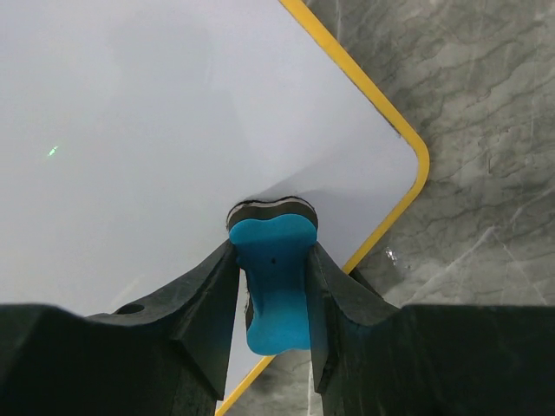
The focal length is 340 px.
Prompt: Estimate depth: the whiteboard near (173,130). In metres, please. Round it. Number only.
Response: 0.13

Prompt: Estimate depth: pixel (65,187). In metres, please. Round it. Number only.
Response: 0.13

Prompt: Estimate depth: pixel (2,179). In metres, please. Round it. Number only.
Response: 0.13

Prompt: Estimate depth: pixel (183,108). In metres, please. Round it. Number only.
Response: 0.13

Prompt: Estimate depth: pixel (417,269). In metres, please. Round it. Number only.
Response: 0.18

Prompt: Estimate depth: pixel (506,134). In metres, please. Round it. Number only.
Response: 0.16

